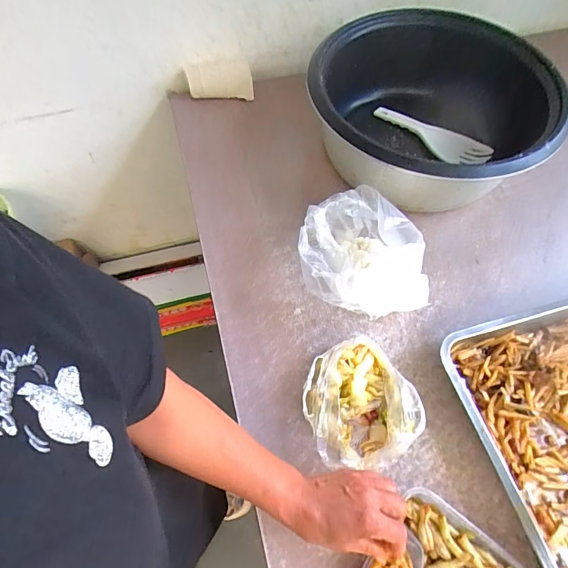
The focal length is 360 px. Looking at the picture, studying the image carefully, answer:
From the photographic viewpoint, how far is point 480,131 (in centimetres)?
94.0

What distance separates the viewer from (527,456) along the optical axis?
464mm

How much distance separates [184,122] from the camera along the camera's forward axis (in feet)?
2.874

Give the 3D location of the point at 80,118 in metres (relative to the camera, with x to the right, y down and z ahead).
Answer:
(-0.478, -0.389, 0.858)

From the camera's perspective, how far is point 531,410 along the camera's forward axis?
0.478 m

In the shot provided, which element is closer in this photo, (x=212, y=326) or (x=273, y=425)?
(x=273, y=425)

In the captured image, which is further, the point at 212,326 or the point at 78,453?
the point at 212,326

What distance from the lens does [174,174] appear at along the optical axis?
1043mm

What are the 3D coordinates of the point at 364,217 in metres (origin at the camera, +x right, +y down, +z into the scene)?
(0.130, -0.108, 0.588)

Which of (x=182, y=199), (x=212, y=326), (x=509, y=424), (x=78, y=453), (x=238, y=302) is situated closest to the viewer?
(x=78, y=453)

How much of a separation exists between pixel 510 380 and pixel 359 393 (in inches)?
8.62

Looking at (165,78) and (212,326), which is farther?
(212,326)

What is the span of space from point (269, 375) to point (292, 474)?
0.156 metres

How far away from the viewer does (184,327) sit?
131.1 cm

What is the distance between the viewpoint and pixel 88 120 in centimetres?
87.9

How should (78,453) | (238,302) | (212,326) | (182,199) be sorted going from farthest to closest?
(212,326) > (182,199) > (238,302) > (78,453)

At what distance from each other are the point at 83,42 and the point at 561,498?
1113 millimetres

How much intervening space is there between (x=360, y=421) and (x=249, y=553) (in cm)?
82.1

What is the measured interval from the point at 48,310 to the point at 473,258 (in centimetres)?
63.0

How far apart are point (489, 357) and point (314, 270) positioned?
0.294m

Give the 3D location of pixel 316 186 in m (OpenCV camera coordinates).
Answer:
(0.070, -0.211, 0.788)

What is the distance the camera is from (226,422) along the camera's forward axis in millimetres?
394

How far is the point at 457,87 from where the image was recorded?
2.822ft
